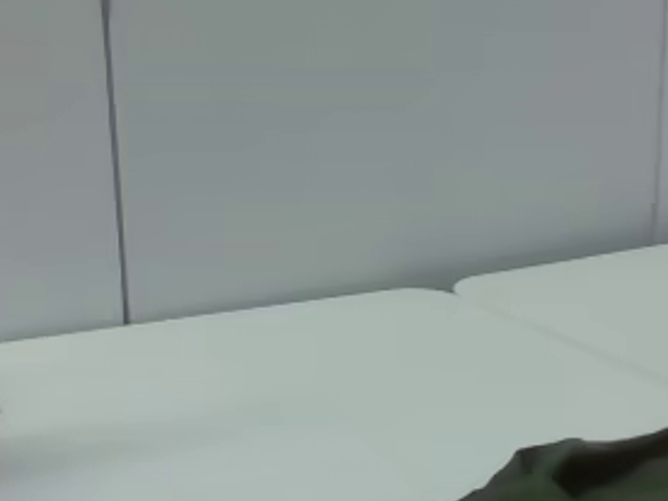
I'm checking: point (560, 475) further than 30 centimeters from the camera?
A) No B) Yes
B) Yes
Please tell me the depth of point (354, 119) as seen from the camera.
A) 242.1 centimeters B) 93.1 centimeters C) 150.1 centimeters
B) 93.1 centimeters
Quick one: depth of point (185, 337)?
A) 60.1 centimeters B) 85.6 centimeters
B) 85.6 centimeters
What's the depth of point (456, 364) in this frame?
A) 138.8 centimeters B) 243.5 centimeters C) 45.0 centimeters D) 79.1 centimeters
D) 79.1 centimeters
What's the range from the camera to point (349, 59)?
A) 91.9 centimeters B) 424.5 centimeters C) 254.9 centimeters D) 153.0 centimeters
A) 91.9 centimeters
